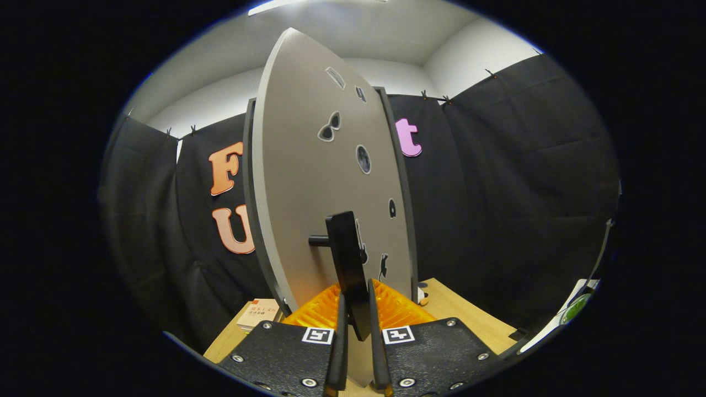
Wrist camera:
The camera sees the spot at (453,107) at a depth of 90 centimetres.
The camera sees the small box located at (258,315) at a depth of 50 centimetres.
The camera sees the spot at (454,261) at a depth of 90 centimetres.
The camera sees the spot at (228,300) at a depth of 71 centimetres.
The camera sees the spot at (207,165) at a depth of 73 centimetres.
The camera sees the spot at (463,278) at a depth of 91 centimetres.
